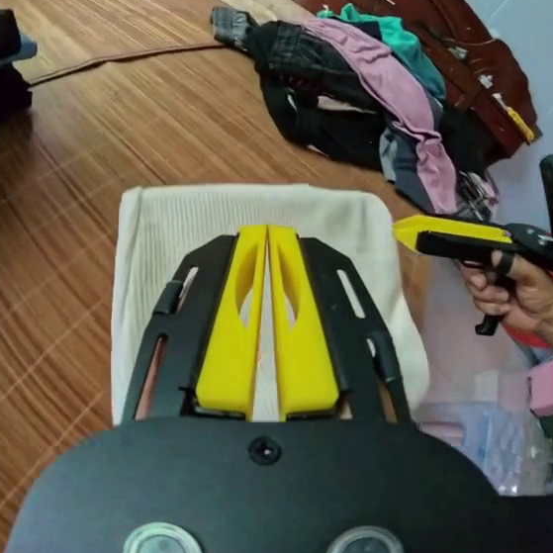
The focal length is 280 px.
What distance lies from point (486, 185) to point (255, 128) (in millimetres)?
1153

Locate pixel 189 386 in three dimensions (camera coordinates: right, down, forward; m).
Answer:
(-0.021, 0.028, 0.066)

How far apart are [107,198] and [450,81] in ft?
4.657

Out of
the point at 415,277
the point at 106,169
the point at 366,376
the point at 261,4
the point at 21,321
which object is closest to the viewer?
the point at 366,376

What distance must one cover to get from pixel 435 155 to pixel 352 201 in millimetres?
509

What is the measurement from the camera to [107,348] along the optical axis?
23.5 centimetres

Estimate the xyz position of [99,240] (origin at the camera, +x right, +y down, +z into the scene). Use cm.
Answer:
(-19.3, -3.4, 26.7)

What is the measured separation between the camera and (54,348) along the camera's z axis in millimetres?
208

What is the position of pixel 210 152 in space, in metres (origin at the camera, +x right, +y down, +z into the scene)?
(-0.103, -0.189, 0.396)

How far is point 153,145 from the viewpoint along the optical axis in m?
0.349

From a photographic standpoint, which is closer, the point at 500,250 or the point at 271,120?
the point at 500,250

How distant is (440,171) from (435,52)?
787 mm

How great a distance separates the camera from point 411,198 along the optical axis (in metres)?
0.620

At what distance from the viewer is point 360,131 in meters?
0.618

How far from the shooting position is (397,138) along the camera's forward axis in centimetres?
63.7

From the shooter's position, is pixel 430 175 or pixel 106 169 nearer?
pixel 106 169

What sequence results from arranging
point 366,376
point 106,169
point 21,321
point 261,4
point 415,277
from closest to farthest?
point 366,376, point 21,321, point 106,169, point 415,277, point 261,4

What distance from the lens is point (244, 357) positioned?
0.075 m

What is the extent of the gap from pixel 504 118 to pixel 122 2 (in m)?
1.620

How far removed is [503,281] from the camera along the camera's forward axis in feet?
0.783

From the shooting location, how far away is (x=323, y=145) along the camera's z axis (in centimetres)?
53.1

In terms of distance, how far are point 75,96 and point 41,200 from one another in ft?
0.682
